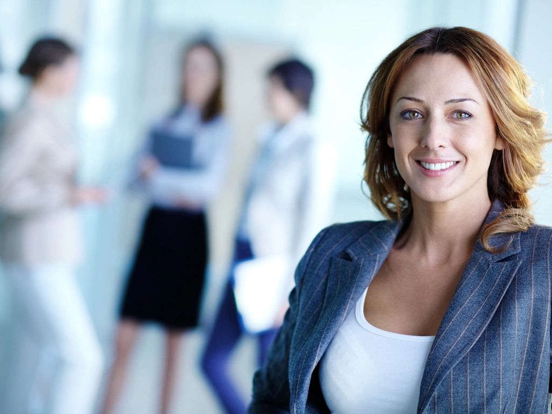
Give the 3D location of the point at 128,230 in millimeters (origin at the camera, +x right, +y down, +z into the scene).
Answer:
(-1082, 169, 4767)

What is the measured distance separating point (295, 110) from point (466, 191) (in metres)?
1.95

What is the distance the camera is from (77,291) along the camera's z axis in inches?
167

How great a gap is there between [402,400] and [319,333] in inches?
8.5

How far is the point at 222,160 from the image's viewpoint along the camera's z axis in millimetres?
3575

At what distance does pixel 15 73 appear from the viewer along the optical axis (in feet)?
11.0

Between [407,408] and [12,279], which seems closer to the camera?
[407,408]

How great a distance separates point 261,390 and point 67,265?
185 cm

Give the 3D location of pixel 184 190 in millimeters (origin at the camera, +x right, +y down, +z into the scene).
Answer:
(-487, -86, 3478)

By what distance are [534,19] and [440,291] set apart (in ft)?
3.01

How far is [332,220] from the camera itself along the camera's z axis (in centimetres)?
424

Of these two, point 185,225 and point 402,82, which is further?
point 185,225

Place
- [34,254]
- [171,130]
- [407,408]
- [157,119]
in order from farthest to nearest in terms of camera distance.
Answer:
1. [157,119]
2. [171,130]
3. [34,254]
4. [407,408]

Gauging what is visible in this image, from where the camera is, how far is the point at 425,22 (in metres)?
3.85

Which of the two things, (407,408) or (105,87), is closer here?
(407,408)

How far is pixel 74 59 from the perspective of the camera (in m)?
3.22

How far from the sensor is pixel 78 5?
12.9 ft

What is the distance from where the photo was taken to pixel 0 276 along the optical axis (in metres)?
3.61

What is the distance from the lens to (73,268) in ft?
11.8

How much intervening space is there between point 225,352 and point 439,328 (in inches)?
83.0

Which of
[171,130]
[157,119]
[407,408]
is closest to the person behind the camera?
[407,408]

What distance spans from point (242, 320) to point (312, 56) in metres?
2.01

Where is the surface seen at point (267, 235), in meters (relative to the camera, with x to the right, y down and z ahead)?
(-0.04, 0.14, 3.16)
